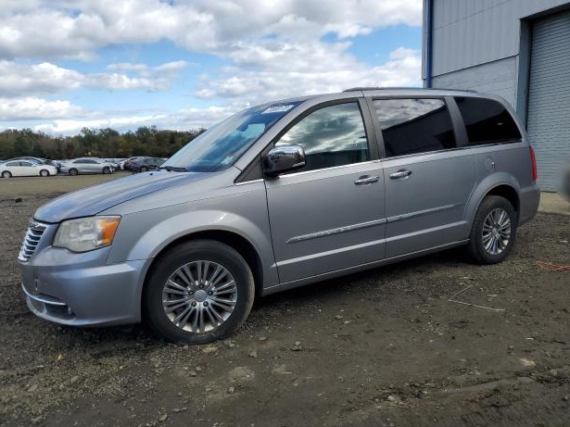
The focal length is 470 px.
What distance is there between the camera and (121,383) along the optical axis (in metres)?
2.93

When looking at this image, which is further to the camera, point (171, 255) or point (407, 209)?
point (407, 209)

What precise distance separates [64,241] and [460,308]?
10.2 ft

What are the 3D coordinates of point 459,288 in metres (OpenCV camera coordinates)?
(1.64, 0.71, 4.43)

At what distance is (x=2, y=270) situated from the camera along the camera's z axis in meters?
5.61

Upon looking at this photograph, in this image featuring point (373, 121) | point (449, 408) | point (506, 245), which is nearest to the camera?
point (449, 408)

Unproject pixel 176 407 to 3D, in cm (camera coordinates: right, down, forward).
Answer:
(-61, 109, 265)

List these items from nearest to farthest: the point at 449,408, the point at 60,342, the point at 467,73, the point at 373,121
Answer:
the point at 449,408
the point at 60,342
the point at 373,121
the point at 467,73

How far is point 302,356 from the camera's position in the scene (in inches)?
126

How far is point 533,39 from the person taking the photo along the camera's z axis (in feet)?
38.4

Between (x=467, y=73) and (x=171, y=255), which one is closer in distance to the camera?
(x=171, y=255)

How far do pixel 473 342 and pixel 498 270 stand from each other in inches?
75.8

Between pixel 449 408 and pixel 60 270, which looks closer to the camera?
pixel 449 408

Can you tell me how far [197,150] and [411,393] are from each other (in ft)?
9.11

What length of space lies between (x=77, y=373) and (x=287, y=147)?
212 cm

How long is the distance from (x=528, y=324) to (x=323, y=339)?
61.5 inches

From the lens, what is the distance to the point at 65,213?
10.7 ft

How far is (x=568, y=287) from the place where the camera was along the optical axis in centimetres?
435

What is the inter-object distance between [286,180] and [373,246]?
1057 millimetres

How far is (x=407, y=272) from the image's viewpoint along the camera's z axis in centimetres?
497

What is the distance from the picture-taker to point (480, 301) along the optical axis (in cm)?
407

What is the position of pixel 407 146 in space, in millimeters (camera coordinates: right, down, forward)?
(1132, -618, 4353)

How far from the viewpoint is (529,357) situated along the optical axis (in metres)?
3.05
